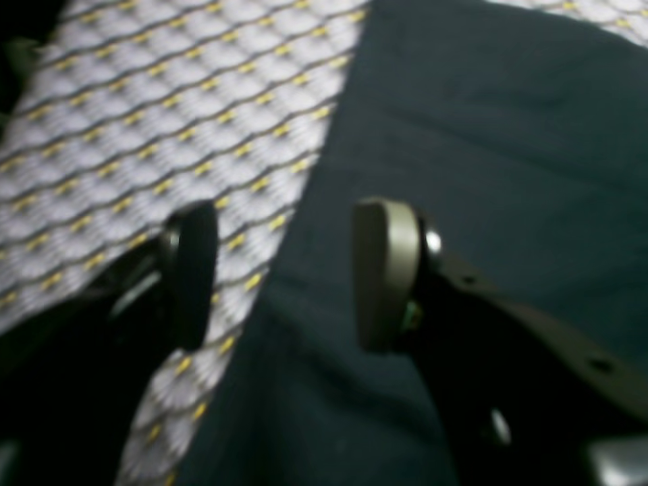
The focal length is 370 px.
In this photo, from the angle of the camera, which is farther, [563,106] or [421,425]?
[563,106]

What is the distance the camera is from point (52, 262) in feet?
0.683

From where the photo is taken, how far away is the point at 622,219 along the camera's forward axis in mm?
226

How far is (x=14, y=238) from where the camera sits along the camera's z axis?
0.209m

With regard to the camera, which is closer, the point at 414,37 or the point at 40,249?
the point at 40,249

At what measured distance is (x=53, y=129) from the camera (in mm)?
224

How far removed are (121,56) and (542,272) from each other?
30.0 centimetres

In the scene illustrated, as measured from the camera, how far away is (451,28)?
256 mm

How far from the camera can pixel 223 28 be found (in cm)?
24.7

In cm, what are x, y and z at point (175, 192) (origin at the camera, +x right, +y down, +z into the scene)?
(-9.3, -3.2, 22.2)

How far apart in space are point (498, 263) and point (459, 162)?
0.212 ft

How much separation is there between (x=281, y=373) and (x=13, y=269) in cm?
17.5

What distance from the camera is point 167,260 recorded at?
8.3cm

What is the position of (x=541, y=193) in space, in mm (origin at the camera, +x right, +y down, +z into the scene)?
(128, -29, 230)

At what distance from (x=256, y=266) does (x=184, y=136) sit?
0.098 meters

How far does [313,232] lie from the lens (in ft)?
0.729

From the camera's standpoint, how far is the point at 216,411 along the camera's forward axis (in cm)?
19.7

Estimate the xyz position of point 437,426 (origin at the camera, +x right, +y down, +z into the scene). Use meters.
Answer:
(0.060, 0.099, 0.202)

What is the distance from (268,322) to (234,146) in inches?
4.44

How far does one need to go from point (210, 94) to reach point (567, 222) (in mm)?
232
